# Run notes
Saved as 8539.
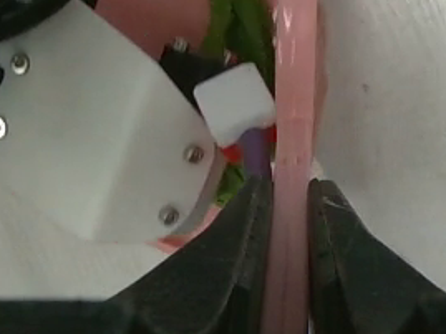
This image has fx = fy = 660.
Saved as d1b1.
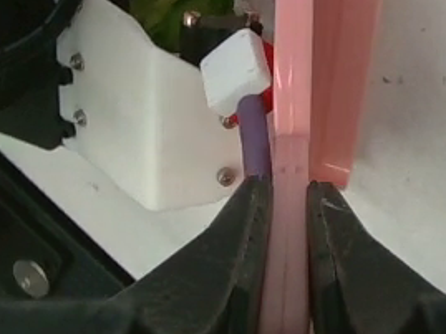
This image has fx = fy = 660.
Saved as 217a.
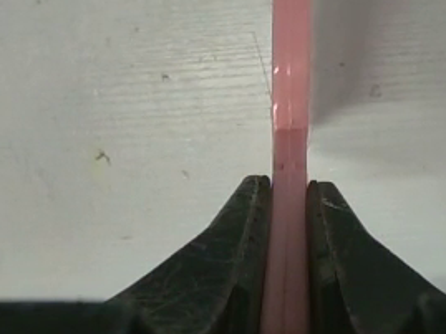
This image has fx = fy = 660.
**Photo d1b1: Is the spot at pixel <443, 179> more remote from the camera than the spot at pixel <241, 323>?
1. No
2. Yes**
2.

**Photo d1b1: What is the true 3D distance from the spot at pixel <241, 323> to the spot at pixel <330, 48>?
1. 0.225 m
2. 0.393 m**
1.

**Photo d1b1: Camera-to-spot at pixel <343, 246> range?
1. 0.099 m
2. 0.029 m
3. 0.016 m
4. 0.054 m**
1.

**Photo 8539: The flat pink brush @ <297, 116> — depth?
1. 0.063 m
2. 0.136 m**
2.

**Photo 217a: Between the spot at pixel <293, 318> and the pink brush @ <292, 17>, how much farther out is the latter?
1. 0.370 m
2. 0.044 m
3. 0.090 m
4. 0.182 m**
2.

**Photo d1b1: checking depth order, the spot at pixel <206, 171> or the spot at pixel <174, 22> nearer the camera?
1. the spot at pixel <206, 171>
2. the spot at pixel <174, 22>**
1.

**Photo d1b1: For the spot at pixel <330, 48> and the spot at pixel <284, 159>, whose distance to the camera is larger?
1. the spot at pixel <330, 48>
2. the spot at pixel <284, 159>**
1.

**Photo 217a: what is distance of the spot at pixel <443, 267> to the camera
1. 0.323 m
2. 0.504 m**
1.

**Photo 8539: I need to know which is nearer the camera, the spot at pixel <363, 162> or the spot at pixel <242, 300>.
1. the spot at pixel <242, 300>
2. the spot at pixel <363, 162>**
1.

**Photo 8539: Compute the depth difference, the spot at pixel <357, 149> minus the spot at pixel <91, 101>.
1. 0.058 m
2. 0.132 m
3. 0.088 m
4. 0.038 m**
3.

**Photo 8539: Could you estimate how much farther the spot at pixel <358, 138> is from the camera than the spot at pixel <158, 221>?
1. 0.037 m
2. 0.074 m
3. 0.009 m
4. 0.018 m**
2.

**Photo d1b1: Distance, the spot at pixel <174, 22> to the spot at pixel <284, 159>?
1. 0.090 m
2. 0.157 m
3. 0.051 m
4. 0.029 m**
2.

